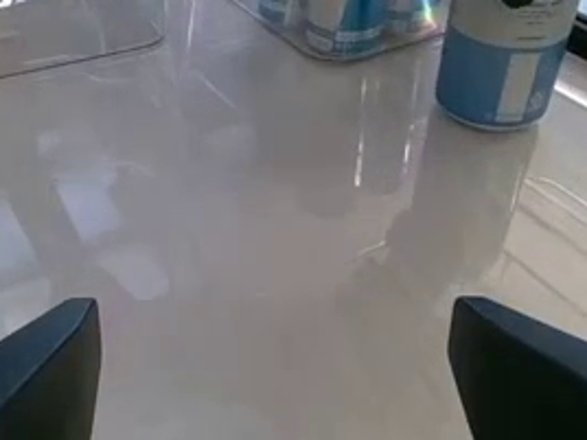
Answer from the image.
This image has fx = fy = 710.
As the crow flies, the surface at (31, 403) to the surface at (62, 233) is 0.290 meters.
The surface at (31, 403) sits 0.075 meters from the camera.
Seen from the camera, the surface at (33, 423) lies at a depth of 0.076 meters.
A string stretched from the surface at (158, 193) to the surface at (439, 178) would measure 0.154 meters.
